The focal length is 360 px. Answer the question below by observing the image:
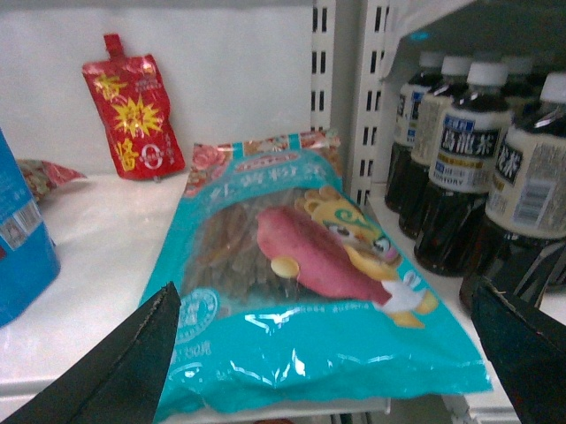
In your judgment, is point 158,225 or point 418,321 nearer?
point 418,321

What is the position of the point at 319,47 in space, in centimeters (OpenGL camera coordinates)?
(3.4, 23.0, -46.1)

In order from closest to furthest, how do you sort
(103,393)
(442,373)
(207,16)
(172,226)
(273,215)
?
(103,393)
(442,373)
(273,215)
(172,226)
(207,16)

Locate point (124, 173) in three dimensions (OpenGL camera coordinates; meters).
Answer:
(-0.231, 0.068, -0.482)

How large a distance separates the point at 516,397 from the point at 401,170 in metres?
0.41

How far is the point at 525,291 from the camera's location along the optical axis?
0.29 metres

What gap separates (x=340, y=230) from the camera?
28.8cm

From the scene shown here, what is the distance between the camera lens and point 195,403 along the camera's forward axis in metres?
0.20

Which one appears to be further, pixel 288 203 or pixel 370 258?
pixel 288 203

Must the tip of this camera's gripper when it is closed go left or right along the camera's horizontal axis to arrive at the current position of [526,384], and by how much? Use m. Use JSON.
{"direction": "right", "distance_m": 0.045}

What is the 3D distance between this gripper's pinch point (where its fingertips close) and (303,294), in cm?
12.9

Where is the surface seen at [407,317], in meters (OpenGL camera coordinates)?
(0.072, -0.060, -0.224)

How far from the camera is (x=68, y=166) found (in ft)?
1.64

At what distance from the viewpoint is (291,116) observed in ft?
1.61

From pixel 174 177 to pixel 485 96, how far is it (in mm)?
385

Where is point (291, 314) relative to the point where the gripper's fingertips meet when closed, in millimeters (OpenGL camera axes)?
(-10, -33, -116)

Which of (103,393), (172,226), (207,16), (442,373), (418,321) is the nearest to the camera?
(103,393)

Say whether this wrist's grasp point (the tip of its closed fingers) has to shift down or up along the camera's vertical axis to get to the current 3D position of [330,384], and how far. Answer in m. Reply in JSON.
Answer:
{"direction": "down", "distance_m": 0.067}

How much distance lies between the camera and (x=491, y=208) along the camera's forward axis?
28.8cm

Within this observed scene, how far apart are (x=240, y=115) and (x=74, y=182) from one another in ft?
0.81

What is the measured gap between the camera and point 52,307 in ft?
0.92

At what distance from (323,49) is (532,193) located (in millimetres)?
323

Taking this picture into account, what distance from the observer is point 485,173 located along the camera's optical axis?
322 mm

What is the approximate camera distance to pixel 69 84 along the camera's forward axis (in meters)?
0.45

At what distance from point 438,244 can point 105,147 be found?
44.8cm

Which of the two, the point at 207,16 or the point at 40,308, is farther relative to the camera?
the point at 207,16

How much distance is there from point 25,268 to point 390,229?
0.39 meters
